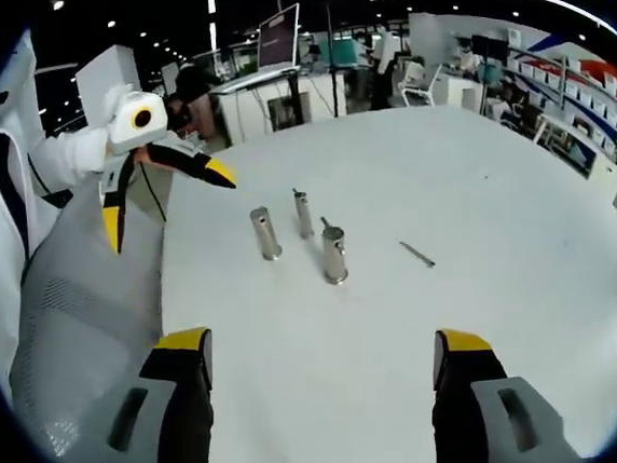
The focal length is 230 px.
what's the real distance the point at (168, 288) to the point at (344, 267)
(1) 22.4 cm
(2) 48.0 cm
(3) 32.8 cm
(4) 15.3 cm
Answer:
1
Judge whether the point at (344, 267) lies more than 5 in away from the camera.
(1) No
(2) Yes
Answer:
2
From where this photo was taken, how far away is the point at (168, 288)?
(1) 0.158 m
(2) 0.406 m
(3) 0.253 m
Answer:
3
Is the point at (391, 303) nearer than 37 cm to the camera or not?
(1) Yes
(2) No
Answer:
1
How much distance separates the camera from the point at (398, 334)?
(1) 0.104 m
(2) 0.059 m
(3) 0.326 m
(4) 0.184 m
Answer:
4
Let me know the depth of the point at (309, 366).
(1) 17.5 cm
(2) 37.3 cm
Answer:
1
